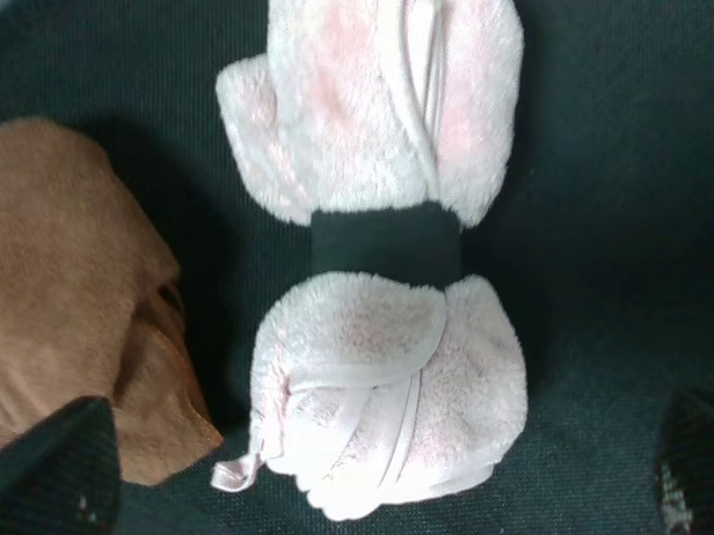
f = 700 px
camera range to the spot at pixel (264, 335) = 240 millimeters
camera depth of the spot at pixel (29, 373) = 224 millimeters
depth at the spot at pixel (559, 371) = 284 millimeters
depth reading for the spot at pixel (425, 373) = 217 millimeters
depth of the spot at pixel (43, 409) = 226 millimeters
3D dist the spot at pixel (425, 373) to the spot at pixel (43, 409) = 122 millimeters
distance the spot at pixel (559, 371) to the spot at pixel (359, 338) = 109 millimeters
